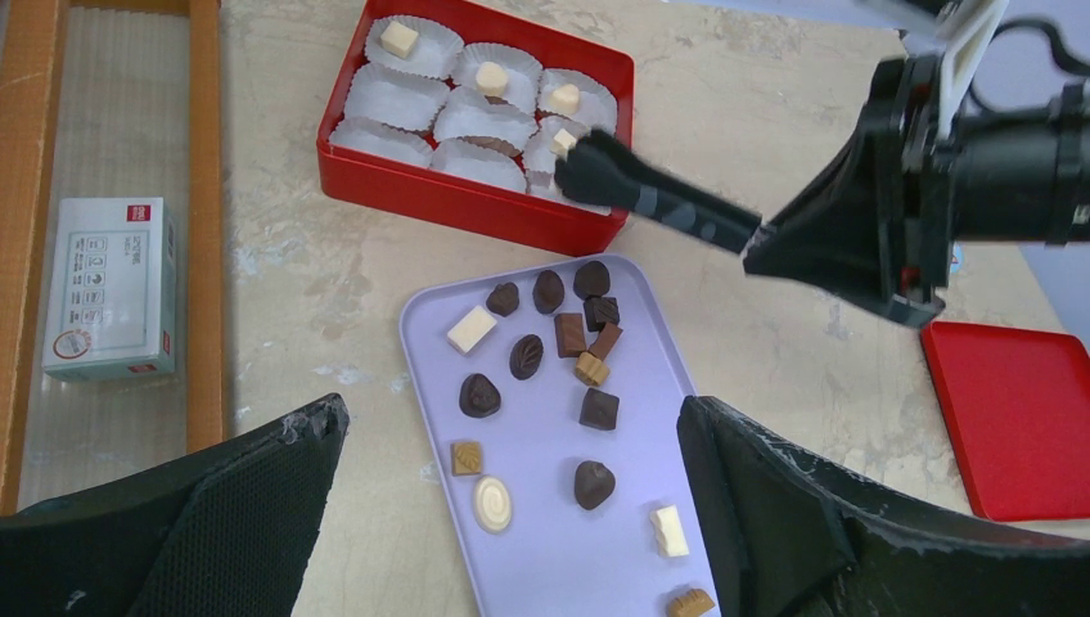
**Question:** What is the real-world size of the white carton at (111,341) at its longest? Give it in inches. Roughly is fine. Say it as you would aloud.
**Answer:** four inches

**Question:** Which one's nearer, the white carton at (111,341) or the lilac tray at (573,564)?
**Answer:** the white carton

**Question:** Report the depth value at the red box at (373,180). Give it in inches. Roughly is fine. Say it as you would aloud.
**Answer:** seventeen inches

